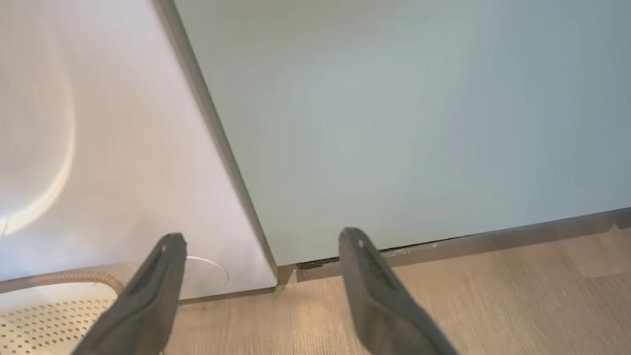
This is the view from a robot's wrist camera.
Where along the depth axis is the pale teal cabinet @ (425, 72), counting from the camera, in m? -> 0.289
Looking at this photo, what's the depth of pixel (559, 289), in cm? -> 49.0
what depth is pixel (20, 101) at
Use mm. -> 271
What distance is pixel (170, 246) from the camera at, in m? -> 0.088
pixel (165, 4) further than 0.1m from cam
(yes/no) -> yes
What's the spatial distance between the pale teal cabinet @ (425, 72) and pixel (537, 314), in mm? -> 356
